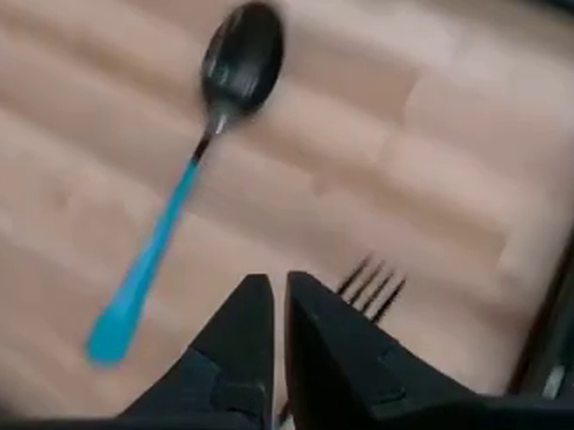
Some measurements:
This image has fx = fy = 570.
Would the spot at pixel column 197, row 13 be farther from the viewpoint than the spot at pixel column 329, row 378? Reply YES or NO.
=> YES.
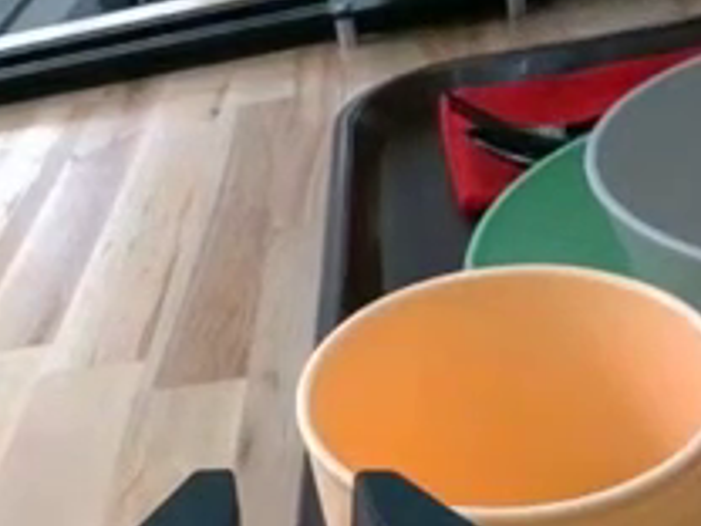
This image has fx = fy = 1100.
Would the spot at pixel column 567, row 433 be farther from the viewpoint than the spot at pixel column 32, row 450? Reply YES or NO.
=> NO.
